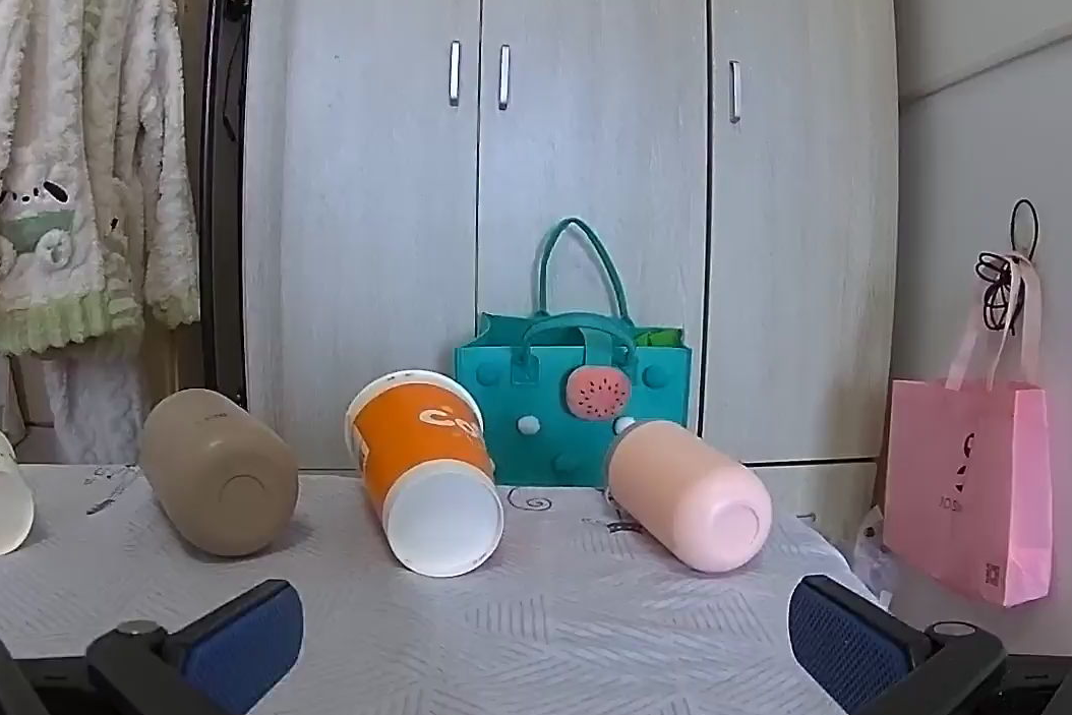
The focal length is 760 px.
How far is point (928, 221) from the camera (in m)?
1.101
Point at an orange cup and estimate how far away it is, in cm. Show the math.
Location: (412, 432)
Edge pixels: (370, 498), (486, 448)
Span in the image = sqrt((486 - 370)^2 + (498 - 448)^2) = 126 px
Actual span ≈ 6.7 cm
Depth = focal length * actual span / span in the image = 760 * 6.7 / 126 = 40.4 cm
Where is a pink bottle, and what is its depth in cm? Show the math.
Location: (700, 501)
Edge pixels: (654, 535), (722, 454)
Span in the image = sqrt((722 - 654)^2 + (535 - 454)^2) = 106 px
Actual span ≈ 5.6 cm
Depth = focal length * actual span / span in the image = 760 * 5.6 / 106 = 40.2 cm
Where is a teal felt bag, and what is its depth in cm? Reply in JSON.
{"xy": [559, 386], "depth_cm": 93.7}
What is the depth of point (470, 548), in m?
0.376
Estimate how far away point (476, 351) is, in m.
0.925
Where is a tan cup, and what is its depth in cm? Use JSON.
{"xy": [220, 474], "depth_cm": 36.0}
